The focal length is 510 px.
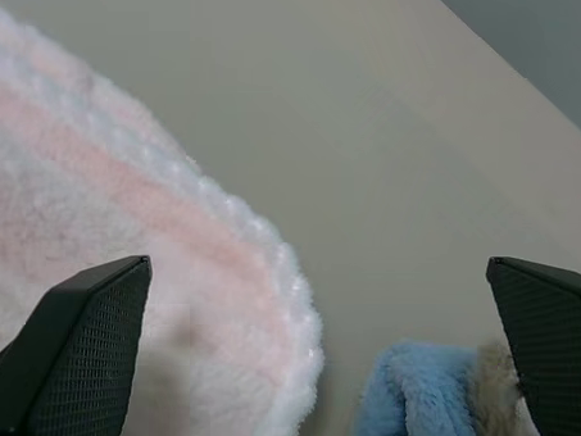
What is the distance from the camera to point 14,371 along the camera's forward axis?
0.060 meters

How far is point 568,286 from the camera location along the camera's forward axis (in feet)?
0.264

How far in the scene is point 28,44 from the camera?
0.149 m

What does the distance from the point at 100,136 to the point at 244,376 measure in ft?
0.238

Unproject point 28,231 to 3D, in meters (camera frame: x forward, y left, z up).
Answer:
(0.116, 0.062, -0.003)

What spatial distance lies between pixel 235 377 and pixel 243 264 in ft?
0.094

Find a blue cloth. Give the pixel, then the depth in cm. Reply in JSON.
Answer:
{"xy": [420, 427], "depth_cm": 12.0}

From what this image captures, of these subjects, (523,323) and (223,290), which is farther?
(223,290)

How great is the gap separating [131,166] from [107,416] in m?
0.074

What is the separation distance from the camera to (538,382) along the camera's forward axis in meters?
0.088

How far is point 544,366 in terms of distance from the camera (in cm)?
8.6

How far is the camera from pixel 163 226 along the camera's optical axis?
0.132 metres

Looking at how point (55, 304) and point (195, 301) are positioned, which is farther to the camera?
point (195, 301)

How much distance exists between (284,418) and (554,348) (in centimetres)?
6.1

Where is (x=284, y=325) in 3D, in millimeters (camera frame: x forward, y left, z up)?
(132, 2, -28)

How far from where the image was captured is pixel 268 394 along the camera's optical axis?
12.0cm

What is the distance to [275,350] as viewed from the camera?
127 millimetres
